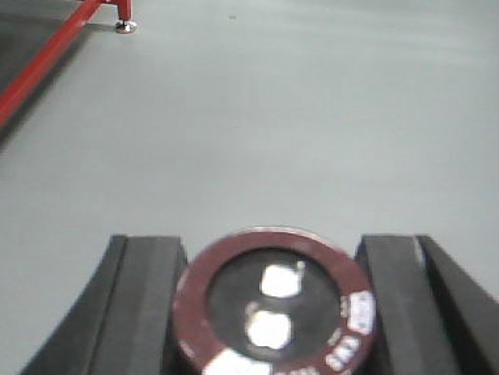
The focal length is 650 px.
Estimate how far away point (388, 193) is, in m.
1.723
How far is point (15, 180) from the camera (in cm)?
173.1
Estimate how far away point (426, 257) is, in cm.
11.4
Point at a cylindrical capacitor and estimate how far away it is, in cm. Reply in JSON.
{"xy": [274, 311], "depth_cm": 9.7}
